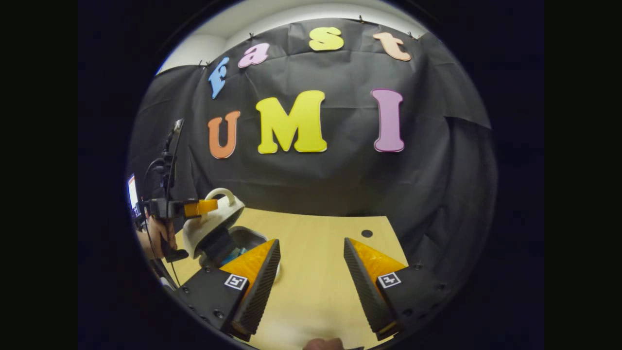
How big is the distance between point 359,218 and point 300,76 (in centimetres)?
84.3

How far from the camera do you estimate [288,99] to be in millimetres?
629

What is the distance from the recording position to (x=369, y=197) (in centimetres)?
72.7

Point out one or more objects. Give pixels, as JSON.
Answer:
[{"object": "skin care product", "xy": [234, 253]}, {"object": "lid", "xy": [214, 221]}, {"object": "handle", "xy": [221, 194]}]

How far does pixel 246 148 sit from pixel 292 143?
9.77 inches

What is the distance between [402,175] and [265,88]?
84.0 cm

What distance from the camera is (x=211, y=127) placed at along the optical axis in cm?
71.8

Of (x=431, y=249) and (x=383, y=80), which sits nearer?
(x=383, y=80)

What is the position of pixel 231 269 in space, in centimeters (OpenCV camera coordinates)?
(-5.4, 6.2, 8.8)

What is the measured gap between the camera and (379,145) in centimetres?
61.9

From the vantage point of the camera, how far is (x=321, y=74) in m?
0.54

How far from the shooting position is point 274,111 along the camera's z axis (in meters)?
0.66

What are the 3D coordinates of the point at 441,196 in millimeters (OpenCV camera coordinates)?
(713, 37, 635)

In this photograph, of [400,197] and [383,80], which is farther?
[400,197]

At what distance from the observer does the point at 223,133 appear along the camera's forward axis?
73.3 centimetres

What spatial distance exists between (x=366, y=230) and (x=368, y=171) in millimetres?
305

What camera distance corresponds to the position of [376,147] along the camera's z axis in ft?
2.05
